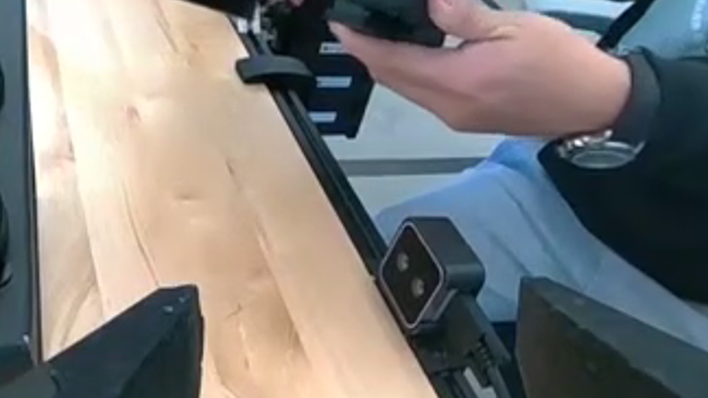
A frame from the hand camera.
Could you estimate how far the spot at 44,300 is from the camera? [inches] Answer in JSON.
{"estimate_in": 13.0}

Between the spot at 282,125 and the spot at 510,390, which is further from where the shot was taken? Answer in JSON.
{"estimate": "spot at 282,125"}

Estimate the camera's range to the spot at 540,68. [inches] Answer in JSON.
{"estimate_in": 12.5}

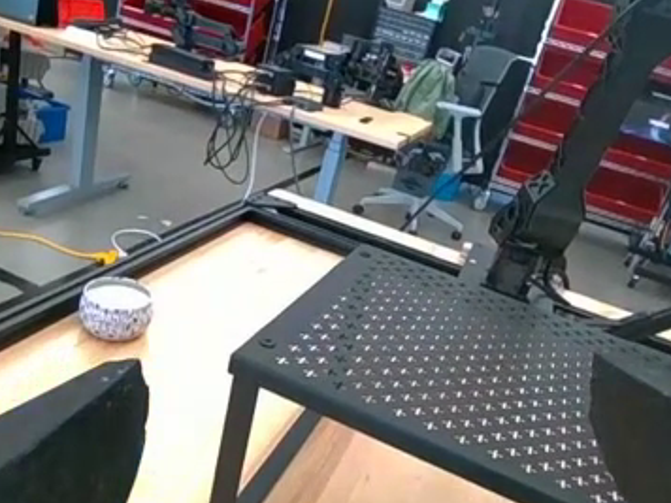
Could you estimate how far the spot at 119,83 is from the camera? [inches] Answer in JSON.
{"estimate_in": 201.4}

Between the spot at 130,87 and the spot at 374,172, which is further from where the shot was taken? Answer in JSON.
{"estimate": "spot at 130,87"}

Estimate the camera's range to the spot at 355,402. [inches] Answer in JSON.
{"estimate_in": 11.6}

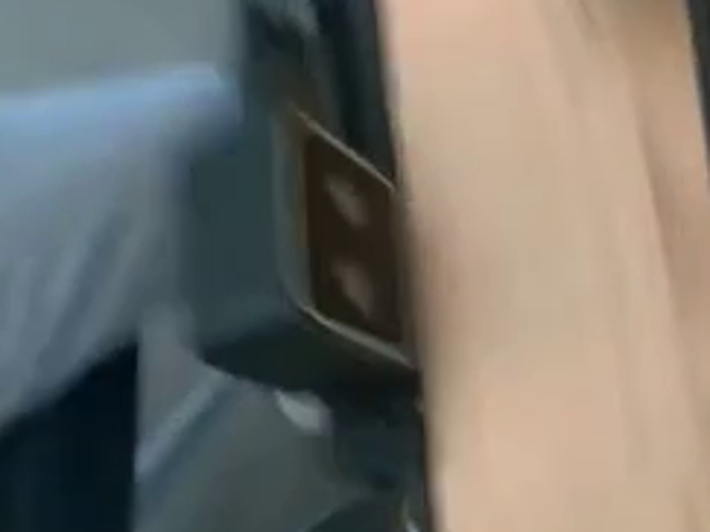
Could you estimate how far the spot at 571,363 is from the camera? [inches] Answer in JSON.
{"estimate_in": 7.6}

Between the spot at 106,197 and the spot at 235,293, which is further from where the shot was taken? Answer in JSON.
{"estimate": "spot at 106,197"}

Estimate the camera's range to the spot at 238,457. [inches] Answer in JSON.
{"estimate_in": 41.6}

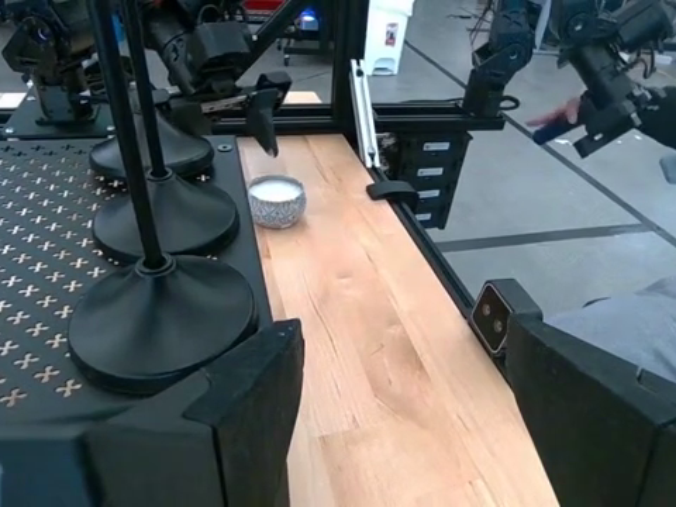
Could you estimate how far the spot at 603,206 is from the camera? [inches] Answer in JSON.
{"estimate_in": 95.1}

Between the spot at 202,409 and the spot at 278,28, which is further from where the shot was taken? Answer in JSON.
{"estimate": "spot at 278,28"}

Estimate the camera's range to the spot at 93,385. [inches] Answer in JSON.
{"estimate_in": 6.4}

